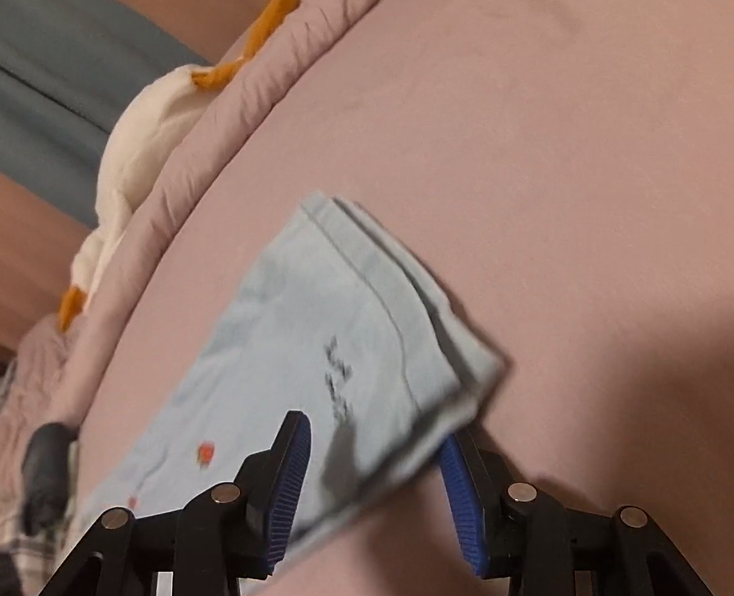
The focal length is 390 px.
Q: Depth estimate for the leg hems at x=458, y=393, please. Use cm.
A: 10.1
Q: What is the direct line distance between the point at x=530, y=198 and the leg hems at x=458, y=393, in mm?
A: 67
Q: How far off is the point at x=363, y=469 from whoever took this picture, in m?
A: 0.109
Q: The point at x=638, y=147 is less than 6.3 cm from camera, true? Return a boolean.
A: False
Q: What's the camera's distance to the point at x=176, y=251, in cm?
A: 48.3
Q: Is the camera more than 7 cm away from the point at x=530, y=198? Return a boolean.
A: True
